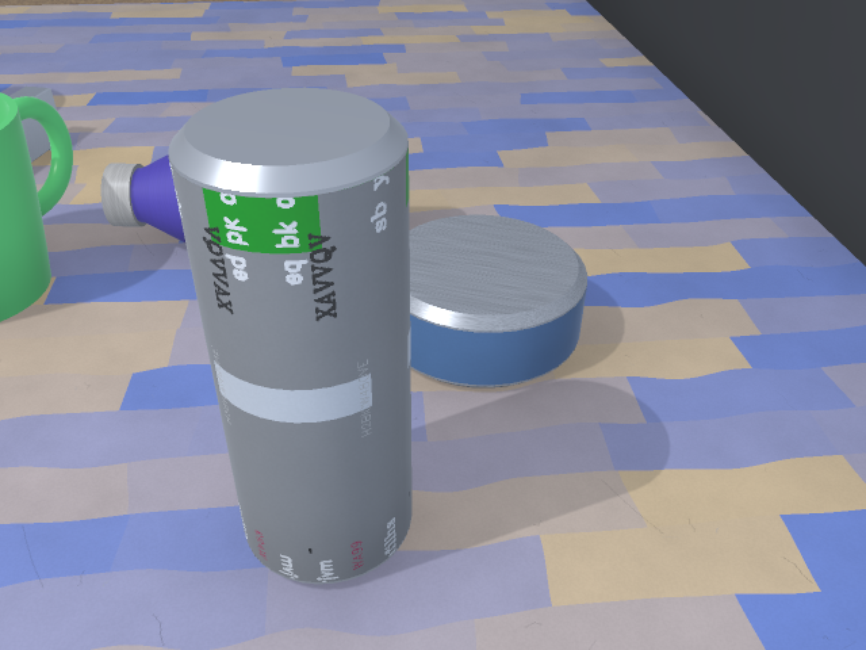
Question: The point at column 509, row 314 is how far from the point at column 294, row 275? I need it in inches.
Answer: Roughly 5.3 inches

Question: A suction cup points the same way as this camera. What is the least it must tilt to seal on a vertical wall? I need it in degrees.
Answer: Roughly 36°

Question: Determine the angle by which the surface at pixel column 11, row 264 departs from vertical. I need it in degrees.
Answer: Roughly 7°

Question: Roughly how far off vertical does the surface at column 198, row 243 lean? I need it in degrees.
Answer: Roughly 1°

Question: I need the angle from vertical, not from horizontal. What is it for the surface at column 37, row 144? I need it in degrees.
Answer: Roughly 0°

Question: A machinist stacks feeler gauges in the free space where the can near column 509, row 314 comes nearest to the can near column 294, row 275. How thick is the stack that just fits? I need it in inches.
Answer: Roughly 1.9 inches

